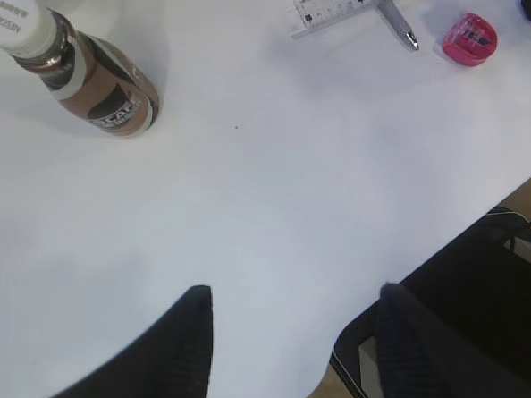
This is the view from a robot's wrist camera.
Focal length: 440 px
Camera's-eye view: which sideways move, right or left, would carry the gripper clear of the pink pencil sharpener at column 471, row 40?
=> left
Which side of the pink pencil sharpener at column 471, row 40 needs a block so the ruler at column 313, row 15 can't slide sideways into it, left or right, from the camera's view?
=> left
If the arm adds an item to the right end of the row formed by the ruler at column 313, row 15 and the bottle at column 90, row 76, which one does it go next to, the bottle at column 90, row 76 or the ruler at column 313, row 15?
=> the ruler
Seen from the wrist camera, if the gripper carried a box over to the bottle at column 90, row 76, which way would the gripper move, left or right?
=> left
